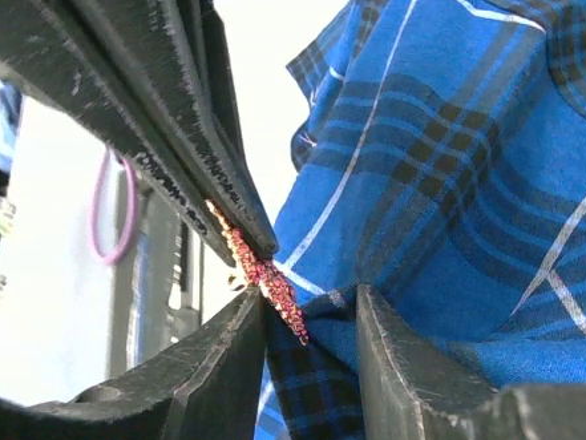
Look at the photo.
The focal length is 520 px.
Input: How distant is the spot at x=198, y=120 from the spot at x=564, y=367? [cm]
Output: My estimate is 10.5 centimeters.
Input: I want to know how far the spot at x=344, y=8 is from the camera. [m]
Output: 0.359 meters.
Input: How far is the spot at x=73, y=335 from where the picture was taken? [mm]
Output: About 594 millimeters from the camera.
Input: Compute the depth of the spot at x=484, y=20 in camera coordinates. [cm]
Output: Around 19.7 centimeters.
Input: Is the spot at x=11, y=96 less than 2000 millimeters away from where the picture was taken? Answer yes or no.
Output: yes
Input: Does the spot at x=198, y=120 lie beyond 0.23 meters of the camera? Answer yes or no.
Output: no
